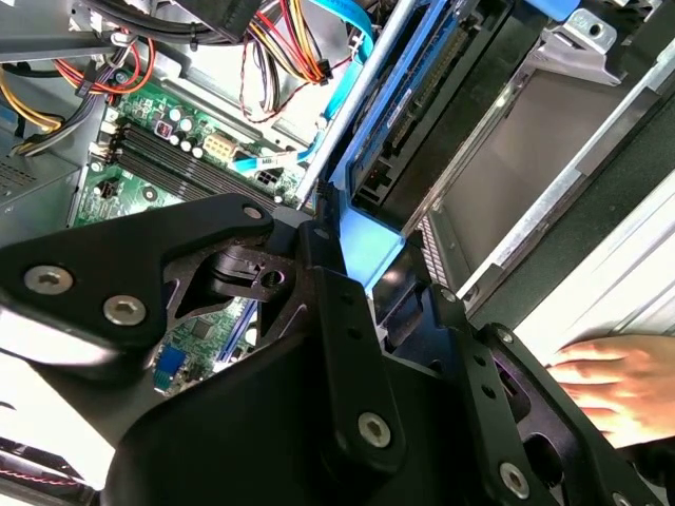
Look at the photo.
Q1. dist the disk @ (422, 95) to the spot at (64, 178) (inches)?
A1. Around 11.8 inches

Q2. ok so the spot at (591, 309) and the disk @ (422, 95), which one is further away from the camera in this shot
A2. The spot at (591, 309)

Q3. Are the camera and the spot at (667, 397) separated by more than 8 inches? Reply YES or NO.
A3. YES

Q4. what depth is the spot at (64, 178) at
Give it in inches.
A4. Around 12.5 inches

